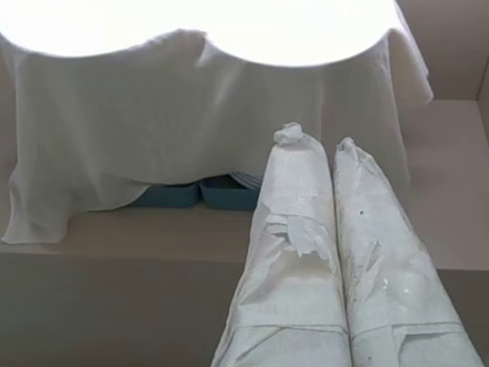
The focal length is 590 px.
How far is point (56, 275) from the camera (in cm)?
82.8
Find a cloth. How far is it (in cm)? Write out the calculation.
Position in the image: (131, 118)
Endpoints: (15, 116), (427, 71)
Span in pixels = sqrt((427 - 15)^2 + (116 - 71)^2) = 414 px
Physical span: about 51.5 cm
Distance = focal length * physical span / span in pixels = 590 * 51.5 / 414 = 73.4 cm
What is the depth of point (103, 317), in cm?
90.7
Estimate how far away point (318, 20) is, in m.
0.68
